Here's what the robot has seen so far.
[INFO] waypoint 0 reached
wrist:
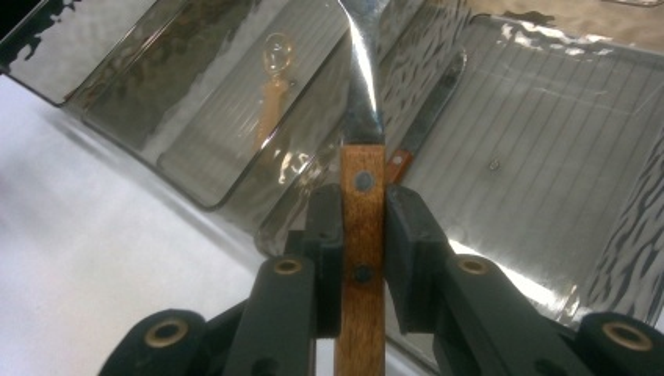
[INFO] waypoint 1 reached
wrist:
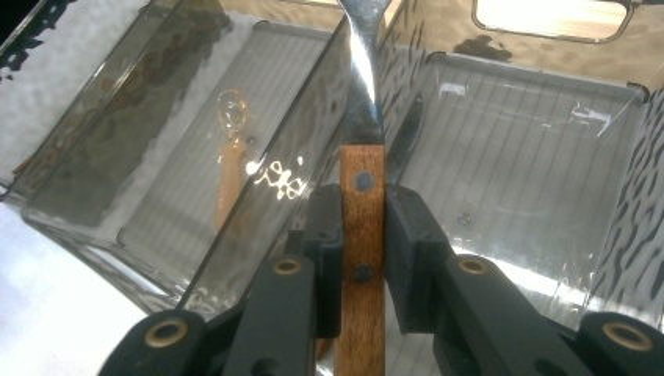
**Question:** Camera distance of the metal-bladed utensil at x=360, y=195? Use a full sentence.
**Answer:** The photo places the metal-bladed utensil at x=360, y=195 at a depth of 8.6cm.

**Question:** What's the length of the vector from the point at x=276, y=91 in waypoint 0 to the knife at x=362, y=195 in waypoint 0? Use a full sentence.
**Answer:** Between the point at x=276, y=91 in waypoint 0 and the knife at x=362, y=195 in waypoint 0, the distance is 23.3cm.

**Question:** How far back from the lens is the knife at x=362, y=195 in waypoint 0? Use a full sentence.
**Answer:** The distance between the lens and the knife at x=362, y=195 in waypoint 0 is 8.6cm.

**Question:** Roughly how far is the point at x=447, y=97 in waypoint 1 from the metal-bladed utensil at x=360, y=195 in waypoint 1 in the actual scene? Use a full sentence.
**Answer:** The vector from the point at x=447, y=97 in waypoint 1 to the metal-bladed utensil at x=360, y=195 in waypoint 1 has a length of 20.4cm.

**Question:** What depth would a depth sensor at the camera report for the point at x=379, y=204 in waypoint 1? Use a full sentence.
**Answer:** Measured from the camera, the point at x=379, y=204 in waypoint 1 is 8.6cm away.

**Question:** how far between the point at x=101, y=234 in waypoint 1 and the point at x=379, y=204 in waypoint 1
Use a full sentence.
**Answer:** The 3D distance between the point at x=101, y=234 in waypoint 1 and the point at x=379, y=204 in waypoint 1 comes to 28.3cm.

